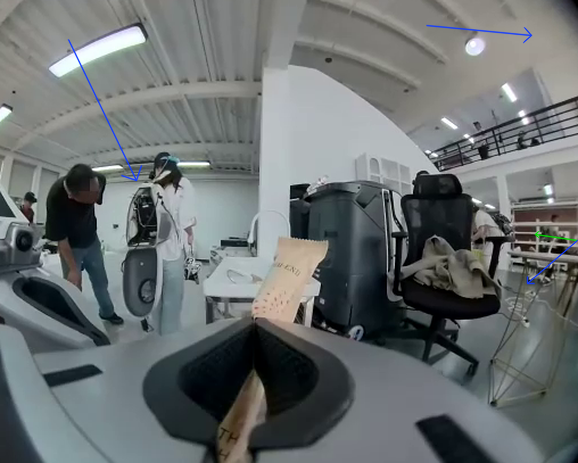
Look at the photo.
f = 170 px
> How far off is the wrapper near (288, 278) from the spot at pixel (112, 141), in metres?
4.69 m
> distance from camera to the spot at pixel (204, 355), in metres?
0.06 m
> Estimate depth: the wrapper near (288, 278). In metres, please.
0.13 m
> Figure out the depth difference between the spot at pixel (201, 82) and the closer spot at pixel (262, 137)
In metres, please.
0.24 m
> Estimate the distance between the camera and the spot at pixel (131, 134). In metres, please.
2.27 m
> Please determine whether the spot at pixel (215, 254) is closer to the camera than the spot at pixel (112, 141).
yes
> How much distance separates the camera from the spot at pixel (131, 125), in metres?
2.03 m
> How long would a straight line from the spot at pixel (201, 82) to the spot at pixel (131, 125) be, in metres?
1.79 m
